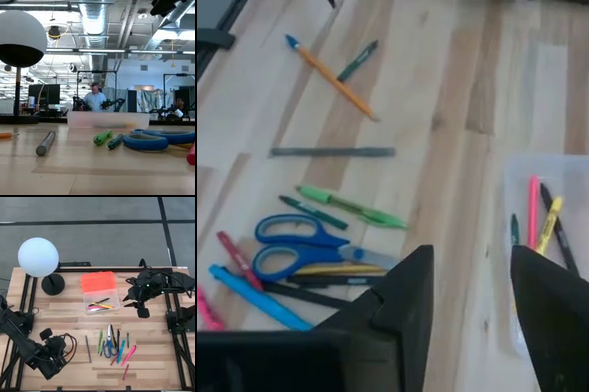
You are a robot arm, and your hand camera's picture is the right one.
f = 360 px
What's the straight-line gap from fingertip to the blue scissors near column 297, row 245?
31.2 centimetres

